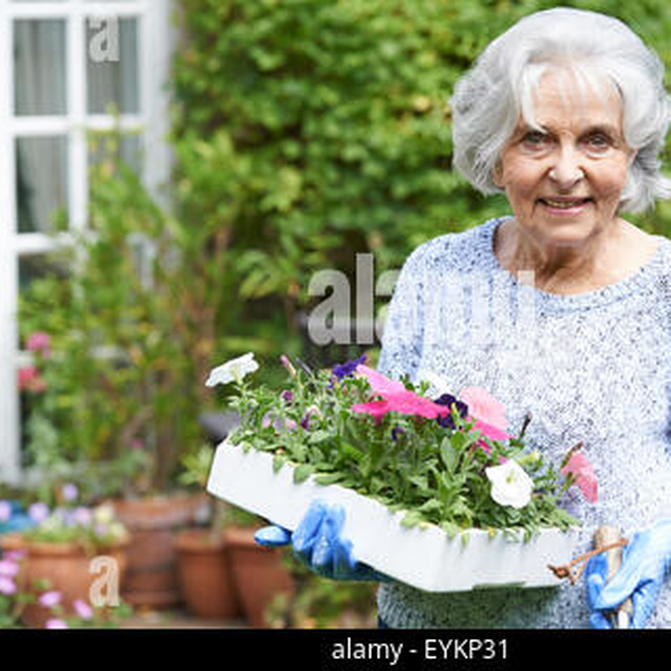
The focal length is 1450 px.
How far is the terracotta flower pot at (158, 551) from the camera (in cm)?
443.4
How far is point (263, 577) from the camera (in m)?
4.262
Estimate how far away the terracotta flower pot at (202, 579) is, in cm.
438.7
